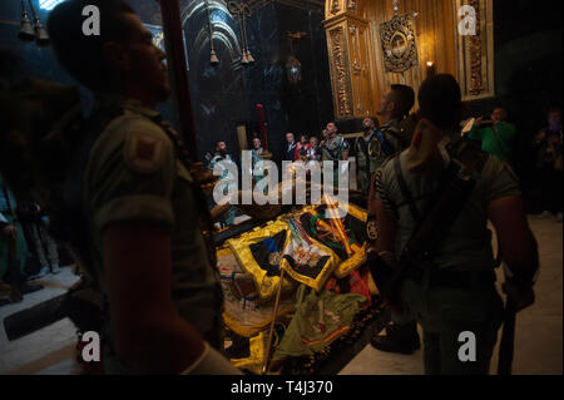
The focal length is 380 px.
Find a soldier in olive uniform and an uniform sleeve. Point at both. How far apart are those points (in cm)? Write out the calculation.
Soldier in olive uniform: pixel (460, 246), depth ≈ 143.2 cm
Uniform sleeve: pixel (133, 176), depth ≈ 87.0 cm
Offset in the image plane ≈ 104.0 cm
Depth offset = 143.2 - 87.0 = 56.2 cm
Distance = sqrt(offset in the image plane^2 + depth offset^2) = sqrt(104.0^2 + 56.2^2) = 118.2 cm
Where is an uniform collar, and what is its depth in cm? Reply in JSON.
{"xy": [123, 104], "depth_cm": 101.0}
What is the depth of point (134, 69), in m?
1.033
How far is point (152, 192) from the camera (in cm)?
87.9
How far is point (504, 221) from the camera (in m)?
1.345
